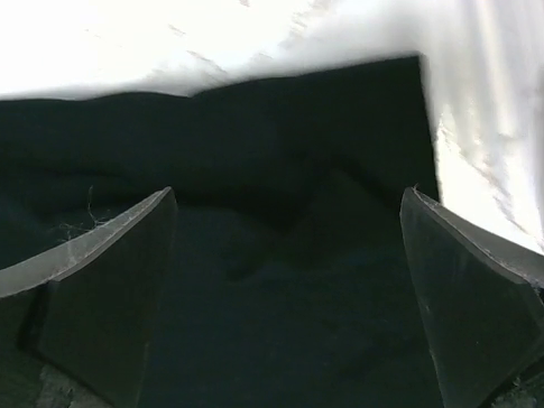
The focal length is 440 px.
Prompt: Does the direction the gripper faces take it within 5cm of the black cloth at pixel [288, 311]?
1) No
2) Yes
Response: 1) No

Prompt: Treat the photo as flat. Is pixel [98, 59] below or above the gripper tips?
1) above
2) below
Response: 1) above

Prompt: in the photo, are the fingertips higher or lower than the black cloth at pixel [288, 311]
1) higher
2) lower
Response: 1) higher

